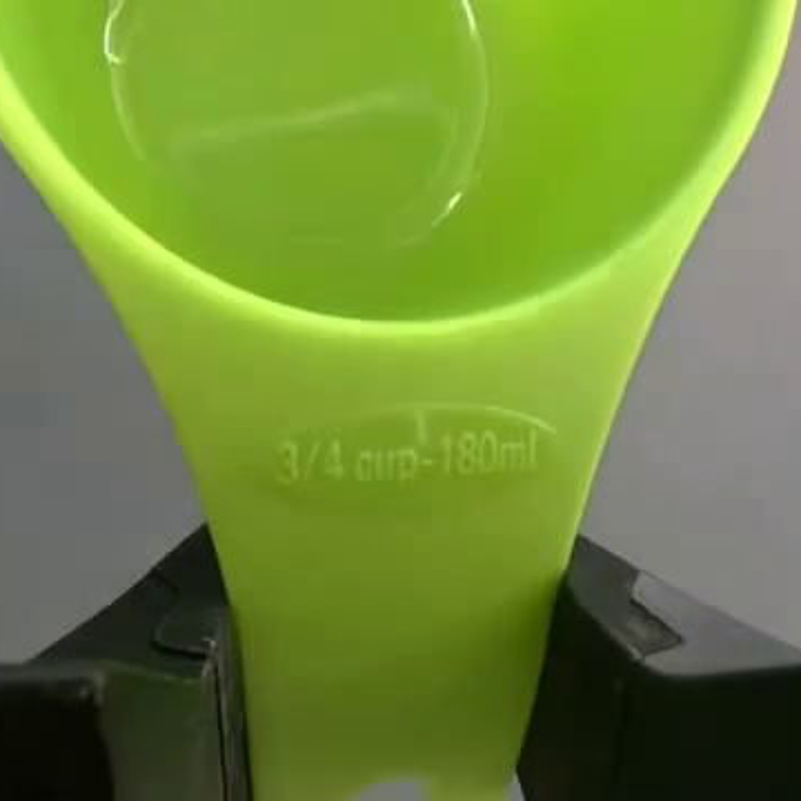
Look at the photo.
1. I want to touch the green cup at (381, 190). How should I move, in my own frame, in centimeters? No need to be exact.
left by 0 cm, up by 5 cm, forward by 3 cm
